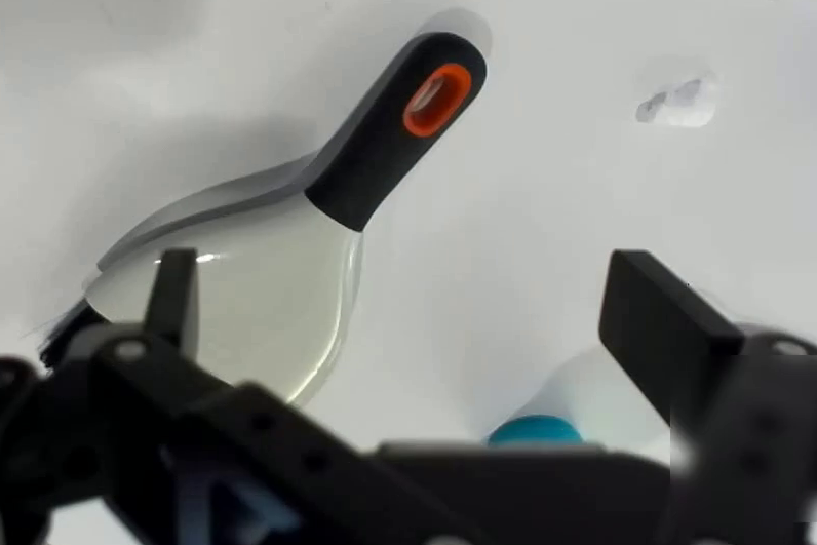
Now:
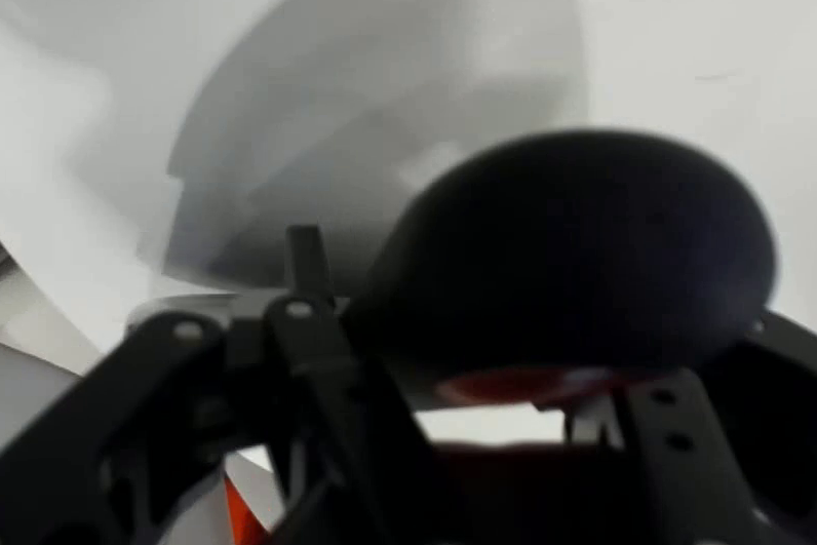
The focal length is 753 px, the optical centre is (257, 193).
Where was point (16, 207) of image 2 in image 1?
out of view
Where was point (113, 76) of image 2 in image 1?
[26, 156]
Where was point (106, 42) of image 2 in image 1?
[29, 132]
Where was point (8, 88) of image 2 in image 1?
out of view
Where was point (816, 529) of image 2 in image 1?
on the gripper
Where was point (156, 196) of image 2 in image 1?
[28, 253]
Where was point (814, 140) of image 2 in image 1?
[434, 249]
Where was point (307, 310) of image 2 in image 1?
on the gripper
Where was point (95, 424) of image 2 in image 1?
on the gripper
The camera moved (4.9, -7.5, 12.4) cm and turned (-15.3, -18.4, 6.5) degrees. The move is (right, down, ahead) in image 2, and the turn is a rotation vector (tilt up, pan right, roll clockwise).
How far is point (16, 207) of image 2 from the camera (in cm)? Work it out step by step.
Match in image 1: out of view, so can't triangulate
Estimated depth ≈ 32.1 cm
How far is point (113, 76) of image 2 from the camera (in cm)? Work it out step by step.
Match in image 1: (26, 156)
Lens distortion: small
Without the rotation = (26, 156) rotated by (15.3, 18.4, -6.5) degrees = (257, -35)
Parallax in x = 257 - 113 = 144 px
Pixels from centre = 257 - 257 = 0 px
Depth = (focal length * move right - pixels from centre * move ahead) / parallax = (753 * 4.9 - 0 * 12.4) / 144 = (3689.7 - 0) / 144 = 3689.7 / 144 = 25.6 cm
